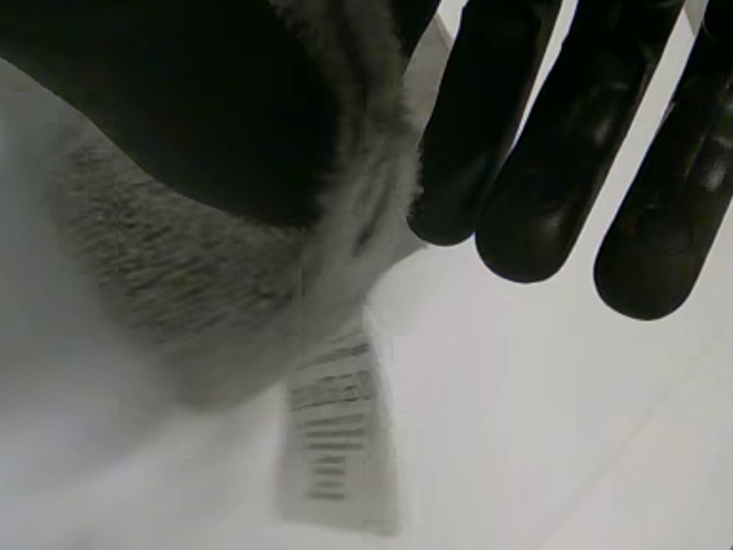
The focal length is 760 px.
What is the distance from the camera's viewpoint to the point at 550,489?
1.264ft

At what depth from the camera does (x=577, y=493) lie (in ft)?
1.310

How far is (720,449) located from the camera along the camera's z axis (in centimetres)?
51.7

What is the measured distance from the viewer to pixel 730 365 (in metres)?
0.562

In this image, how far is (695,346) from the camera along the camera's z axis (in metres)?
0.524

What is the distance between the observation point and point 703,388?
516 millimetres

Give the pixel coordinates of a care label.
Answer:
(338, 455)
